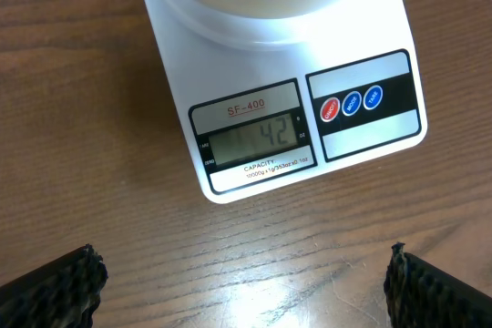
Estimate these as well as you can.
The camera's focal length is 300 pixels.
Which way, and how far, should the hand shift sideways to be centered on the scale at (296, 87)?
Right 30 mm
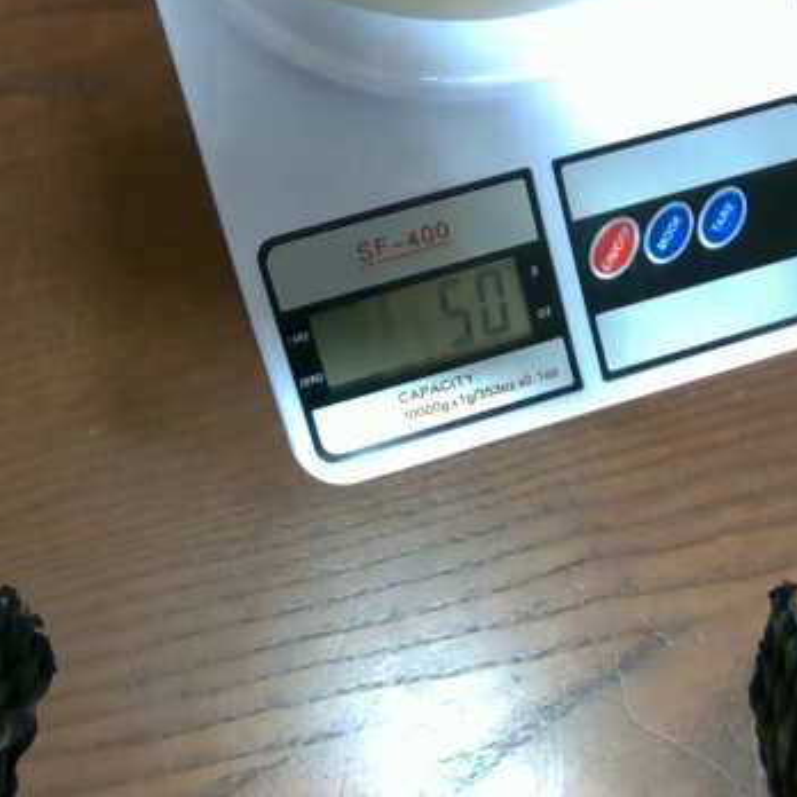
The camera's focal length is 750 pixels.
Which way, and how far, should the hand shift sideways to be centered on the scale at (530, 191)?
Right 30 mm
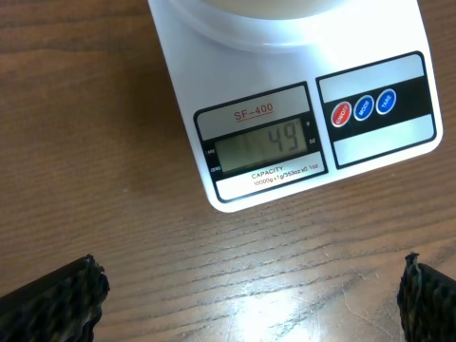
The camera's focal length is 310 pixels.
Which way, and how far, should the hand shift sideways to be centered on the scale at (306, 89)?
Right 30 mm
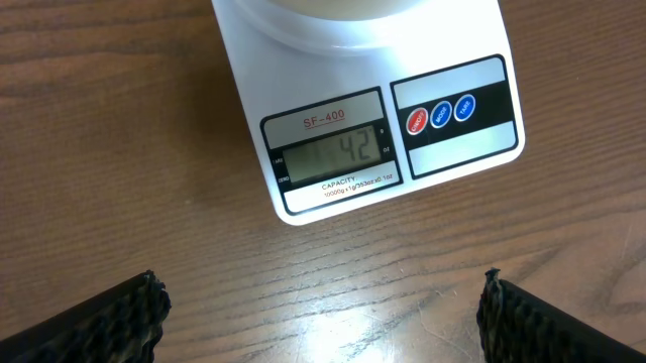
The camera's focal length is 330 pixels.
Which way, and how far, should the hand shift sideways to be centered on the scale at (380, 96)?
Right 30 mm
